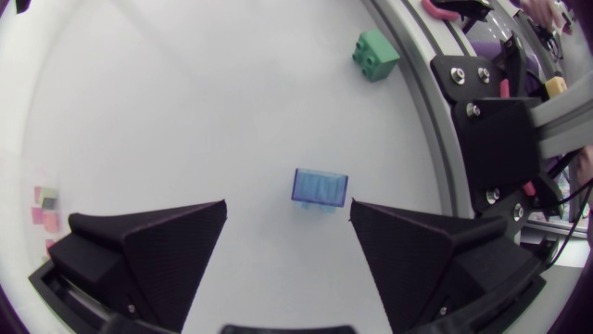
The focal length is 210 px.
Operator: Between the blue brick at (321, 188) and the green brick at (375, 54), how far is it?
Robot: That's roughly 0.105 m.
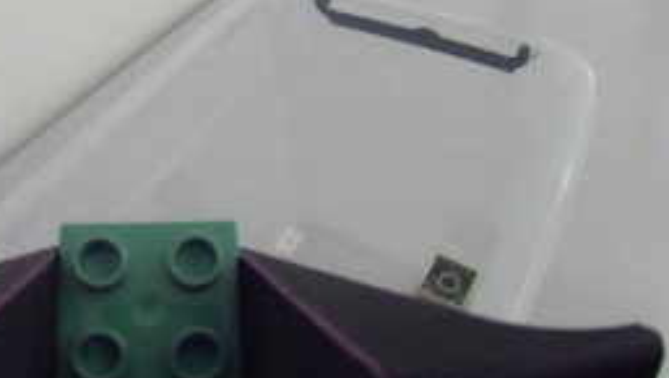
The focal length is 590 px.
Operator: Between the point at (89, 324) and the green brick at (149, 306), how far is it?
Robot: That's roughly 0.011 m.
